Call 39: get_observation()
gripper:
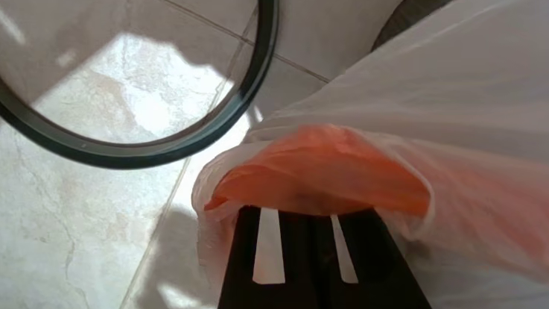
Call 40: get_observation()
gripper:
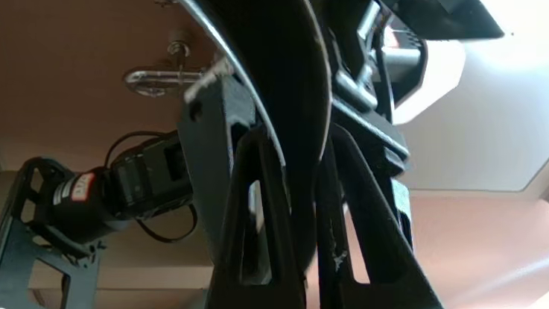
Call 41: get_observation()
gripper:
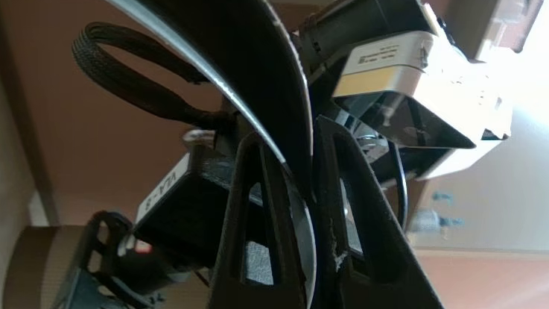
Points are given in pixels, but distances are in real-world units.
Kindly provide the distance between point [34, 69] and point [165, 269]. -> 82.4cm.
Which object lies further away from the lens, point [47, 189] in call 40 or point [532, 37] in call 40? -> Point [532, 37] in call 40.
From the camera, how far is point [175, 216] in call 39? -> 44.5cm.
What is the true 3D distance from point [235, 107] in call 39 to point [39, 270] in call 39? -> 27.2cm.
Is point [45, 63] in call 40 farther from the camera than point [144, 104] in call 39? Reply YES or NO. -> YES.
